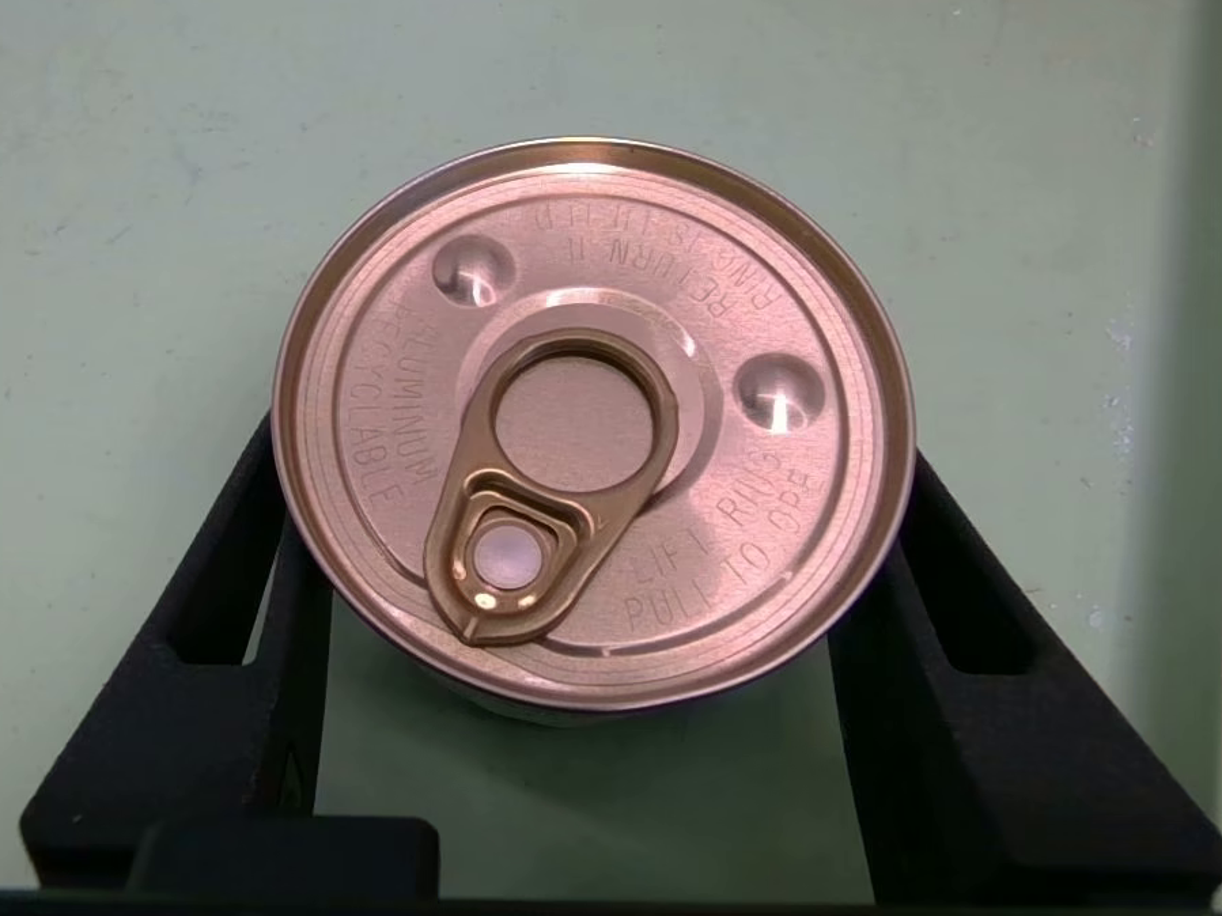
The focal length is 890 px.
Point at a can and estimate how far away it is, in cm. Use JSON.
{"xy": [591, 421], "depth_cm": 9.4}
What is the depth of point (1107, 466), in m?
0.121
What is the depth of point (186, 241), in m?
0.155
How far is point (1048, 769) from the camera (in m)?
0.072
